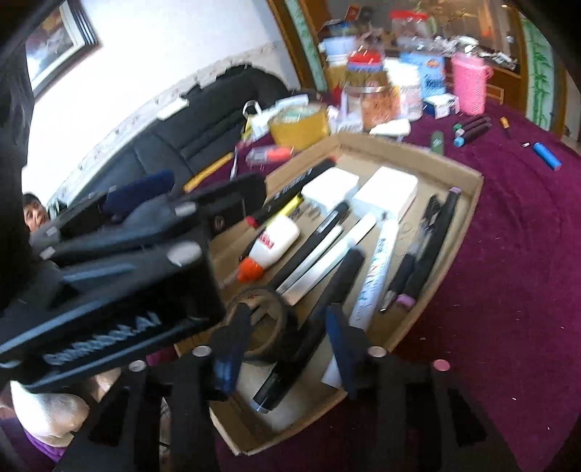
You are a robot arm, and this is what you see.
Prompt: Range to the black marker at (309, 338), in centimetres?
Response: 14.4

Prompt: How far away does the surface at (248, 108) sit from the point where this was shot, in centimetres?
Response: 86.0

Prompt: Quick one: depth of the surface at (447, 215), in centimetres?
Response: 16.4

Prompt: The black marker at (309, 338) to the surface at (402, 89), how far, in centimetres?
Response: 40.1

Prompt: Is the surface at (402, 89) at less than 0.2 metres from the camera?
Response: No

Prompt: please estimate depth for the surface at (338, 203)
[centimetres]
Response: 21.5

